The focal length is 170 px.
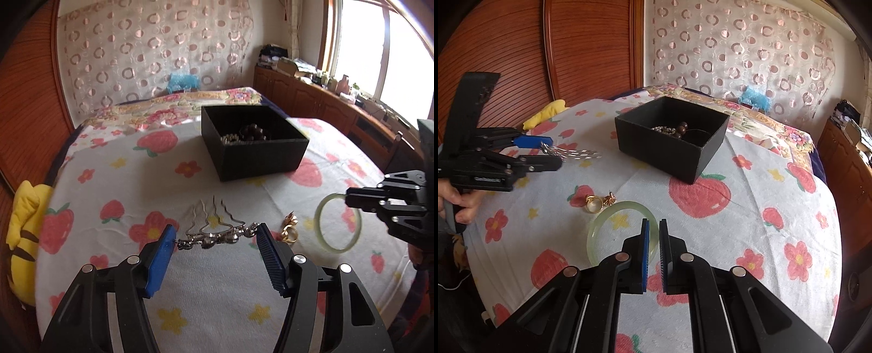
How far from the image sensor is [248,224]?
17.1 cm

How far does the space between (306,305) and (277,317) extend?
0.303 ft

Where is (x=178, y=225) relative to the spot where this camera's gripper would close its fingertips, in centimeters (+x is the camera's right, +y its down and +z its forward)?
(-3.9, 0.7, 3.6)

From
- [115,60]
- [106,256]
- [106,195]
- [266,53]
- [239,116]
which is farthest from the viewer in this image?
[266,53]

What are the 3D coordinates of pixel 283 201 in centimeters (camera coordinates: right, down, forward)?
(8.2, 2.0, 19.4)

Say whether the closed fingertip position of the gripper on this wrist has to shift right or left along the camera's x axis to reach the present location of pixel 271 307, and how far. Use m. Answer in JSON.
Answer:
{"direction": "right", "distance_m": 0.048}

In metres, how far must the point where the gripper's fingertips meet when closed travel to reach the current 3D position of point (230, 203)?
0.062

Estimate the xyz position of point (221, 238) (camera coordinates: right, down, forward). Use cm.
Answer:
(0.4, 4.0, 12.0)

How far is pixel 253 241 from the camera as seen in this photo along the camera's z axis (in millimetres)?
157

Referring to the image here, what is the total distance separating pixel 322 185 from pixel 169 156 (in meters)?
0.238

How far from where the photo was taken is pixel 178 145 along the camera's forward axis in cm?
26.4

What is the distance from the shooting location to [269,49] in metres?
1.469

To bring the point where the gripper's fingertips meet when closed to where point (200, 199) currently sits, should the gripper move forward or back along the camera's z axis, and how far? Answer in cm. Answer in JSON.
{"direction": "forward", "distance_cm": 6.1}

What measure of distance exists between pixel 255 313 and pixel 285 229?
90 mm

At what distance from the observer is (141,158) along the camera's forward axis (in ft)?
0.788

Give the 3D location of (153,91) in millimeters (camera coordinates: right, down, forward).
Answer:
(-740, -1093, 1648)

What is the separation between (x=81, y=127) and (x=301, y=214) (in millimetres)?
1235

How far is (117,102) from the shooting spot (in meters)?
1.536

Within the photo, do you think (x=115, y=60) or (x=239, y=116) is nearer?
(x=239, y=116)

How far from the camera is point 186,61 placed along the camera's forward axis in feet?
5.039

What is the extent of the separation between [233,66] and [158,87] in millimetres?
945

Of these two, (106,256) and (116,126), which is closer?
(106,256)

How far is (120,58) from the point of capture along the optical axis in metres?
1.190

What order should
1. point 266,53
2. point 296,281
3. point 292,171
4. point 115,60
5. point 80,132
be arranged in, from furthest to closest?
point 266,53 > point 115,60 > point 80,132 > point 292,171 > point 296,281

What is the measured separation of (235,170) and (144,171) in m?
0.125

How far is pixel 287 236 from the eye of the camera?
15.6cm
